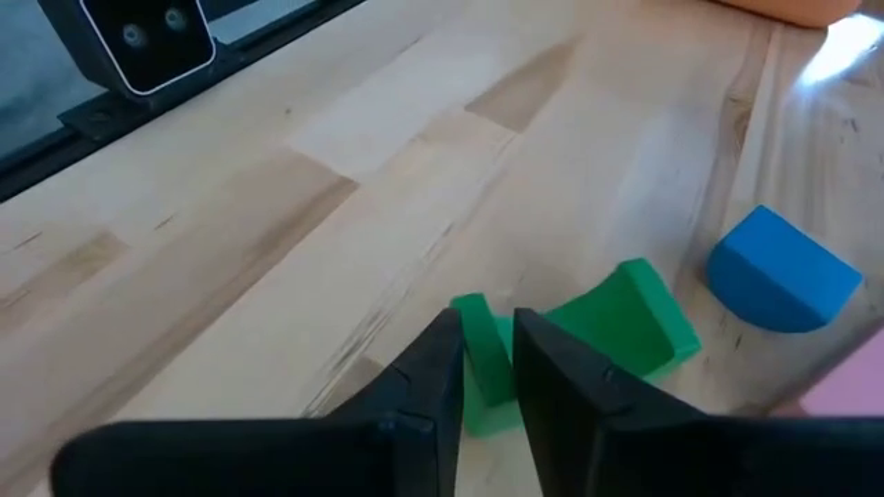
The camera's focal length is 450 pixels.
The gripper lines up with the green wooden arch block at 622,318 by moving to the right.
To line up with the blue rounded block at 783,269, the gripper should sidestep right.
